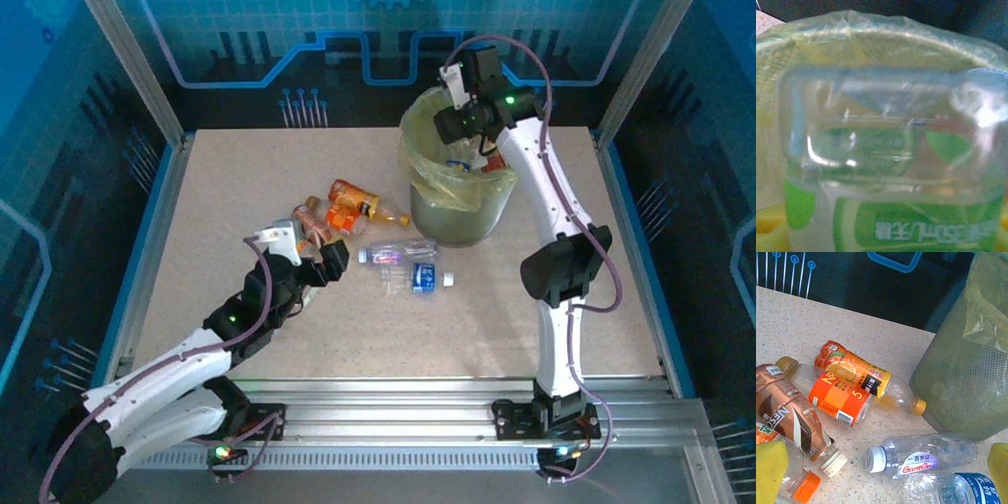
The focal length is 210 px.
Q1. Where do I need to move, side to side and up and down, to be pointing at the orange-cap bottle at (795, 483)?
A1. 99 millimetres left; 128 millimetres down

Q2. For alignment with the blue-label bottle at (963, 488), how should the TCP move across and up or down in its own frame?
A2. 101 millimetres right; 179 millimetres down

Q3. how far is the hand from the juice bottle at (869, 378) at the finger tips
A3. 248 millimetres

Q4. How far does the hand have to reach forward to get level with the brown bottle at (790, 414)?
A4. 127 millimetres

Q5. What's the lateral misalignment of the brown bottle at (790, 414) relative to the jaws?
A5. 116 millimetres left

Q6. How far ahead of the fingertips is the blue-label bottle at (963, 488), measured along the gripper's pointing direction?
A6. 106 millimetres

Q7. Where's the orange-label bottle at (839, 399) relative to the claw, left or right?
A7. Left

